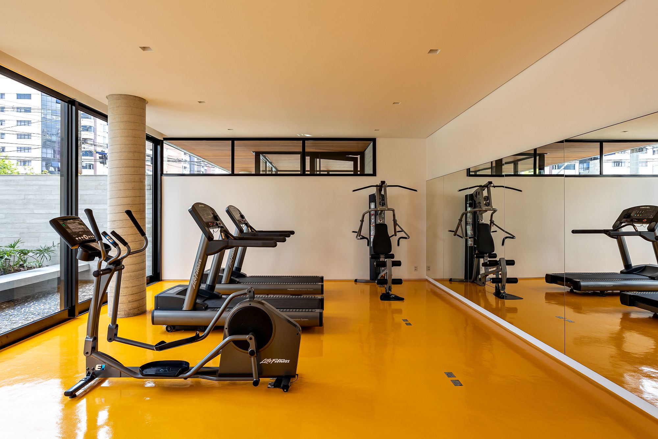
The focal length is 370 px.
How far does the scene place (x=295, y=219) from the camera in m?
7.42

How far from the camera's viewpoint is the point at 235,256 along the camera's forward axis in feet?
17.7

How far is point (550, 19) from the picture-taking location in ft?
9.51

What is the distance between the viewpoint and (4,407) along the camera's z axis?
8.52ft

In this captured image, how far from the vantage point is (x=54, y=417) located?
97.3 inches

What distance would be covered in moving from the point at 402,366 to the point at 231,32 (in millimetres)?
3289

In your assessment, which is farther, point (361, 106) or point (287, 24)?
point (361, 106)

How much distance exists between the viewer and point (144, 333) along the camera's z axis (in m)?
4.24

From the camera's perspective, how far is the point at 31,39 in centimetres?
330

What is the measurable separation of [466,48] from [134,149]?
4123mm

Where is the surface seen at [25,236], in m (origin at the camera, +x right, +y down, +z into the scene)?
(-3.32, 0.19, 4.04)

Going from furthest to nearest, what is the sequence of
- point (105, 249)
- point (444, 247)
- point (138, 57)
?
point (444, 247)
point (138, 57)
point (105, 249)

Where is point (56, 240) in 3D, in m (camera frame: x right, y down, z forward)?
(-3.35, 0.25, 4.54)

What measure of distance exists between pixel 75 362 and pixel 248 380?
181cm

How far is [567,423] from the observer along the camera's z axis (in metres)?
2.39

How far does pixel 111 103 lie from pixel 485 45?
4493mm

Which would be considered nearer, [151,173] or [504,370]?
[504,370]

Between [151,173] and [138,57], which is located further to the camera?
[151,173]

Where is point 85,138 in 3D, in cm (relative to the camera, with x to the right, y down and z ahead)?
(-336, -111, 508)

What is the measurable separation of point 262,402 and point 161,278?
5563 mm

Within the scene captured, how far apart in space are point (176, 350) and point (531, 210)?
12.7ft

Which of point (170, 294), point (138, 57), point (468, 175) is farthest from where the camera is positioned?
point (468, 175)

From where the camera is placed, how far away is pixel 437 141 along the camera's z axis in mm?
6934
